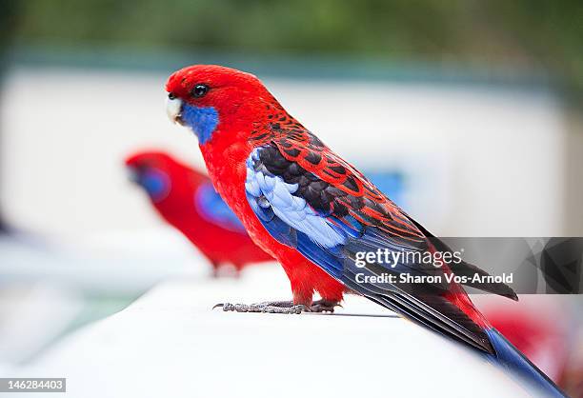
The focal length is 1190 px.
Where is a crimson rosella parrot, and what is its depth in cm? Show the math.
Position in the image: (323, 213)
Edges: (169, 82), (560, 393)
Apparent size = √((560 - 169)² + (393 - 82)²) = 500 px
Real size ≈ 32.3 cm
Distance = focal length · real size / apparent size = 1190 · 32.3 / 500 = 76.9 cm
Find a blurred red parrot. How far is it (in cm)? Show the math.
Position in the image: (194, 208)
Edges: (135, 153), (257, 262)
Apparent size = √((257 - 135)² + (262 - 153)²) = 164 px
Real size ≈ 14.8 cm
Distance = focal length · real size / apparent size = 1190 · 14.8 / 164 = 107.4 cm
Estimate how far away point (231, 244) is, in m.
1.011
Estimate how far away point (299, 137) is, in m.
0.785
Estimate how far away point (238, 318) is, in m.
0.771
